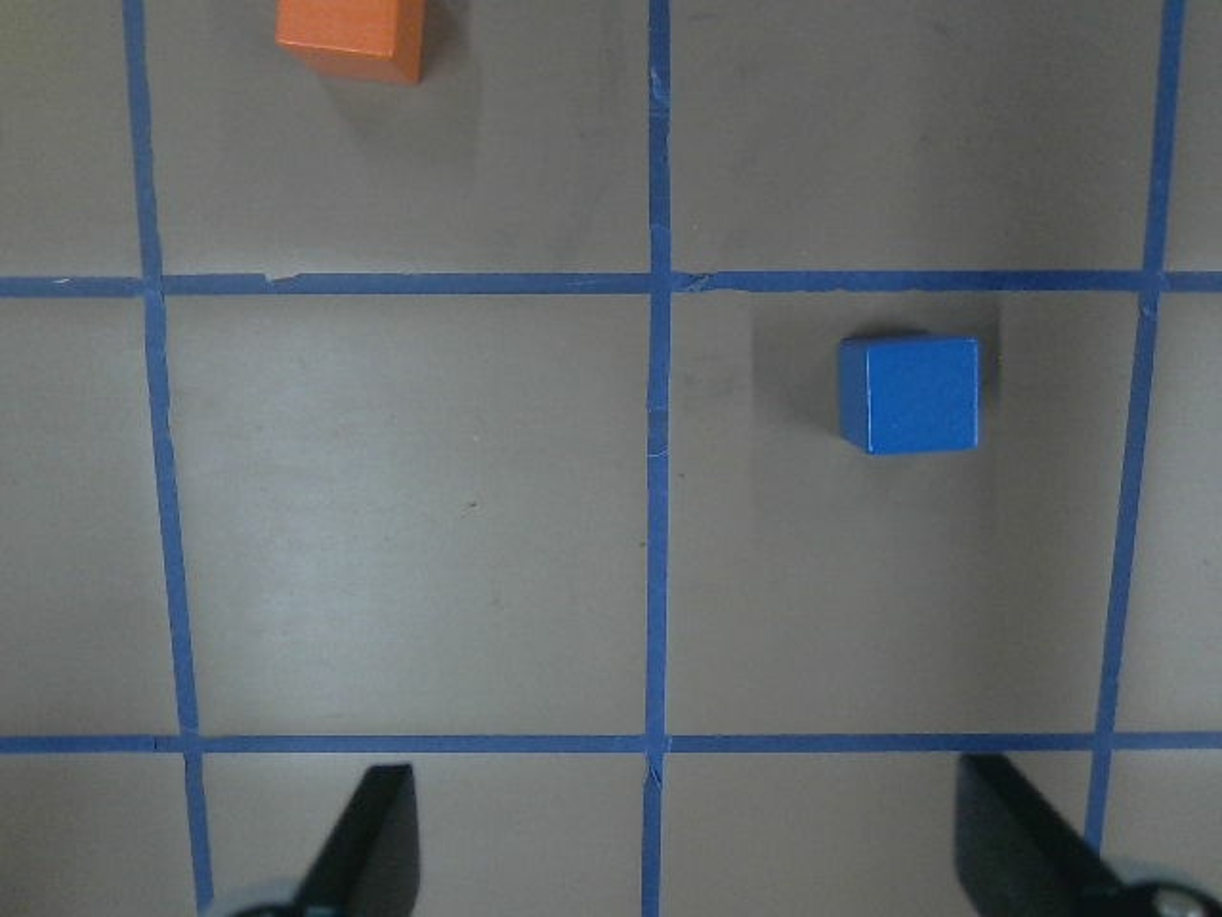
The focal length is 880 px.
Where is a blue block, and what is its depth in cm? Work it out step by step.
Location: (909, 390)
Edges: (841, 394), (978, 394)
Size in the image = 978 - 841 = 137 px
Physical size ≈ 6.1 cm
Distance = focal length × physical size / size in the image = 880 × 6.1 / 137 = 39.2 cm
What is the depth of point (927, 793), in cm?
47.3
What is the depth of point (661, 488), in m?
0.445
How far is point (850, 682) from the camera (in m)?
0.463
